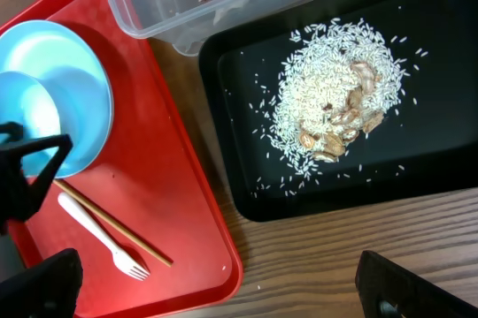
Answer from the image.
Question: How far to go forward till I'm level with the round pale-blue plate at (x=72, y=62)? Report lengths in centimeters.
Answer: 28.0

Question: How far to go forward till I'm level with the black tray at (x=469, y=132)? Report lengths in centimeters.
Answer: 17.7

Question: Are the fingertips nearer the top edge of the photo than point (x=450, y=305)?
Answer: yes

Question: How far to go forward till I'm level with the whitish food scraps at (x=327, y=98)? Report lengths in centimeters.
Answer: 20.7

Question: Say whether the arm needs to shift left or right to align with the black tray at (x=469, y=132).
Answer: right

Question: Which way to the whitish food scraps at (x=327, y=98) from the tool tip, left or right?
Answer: right

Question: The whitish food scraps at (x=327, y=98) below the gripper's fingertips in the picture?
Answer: no

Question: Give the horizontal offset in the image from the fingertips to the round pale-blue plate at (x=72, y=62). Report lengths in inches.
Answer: 6.9 left

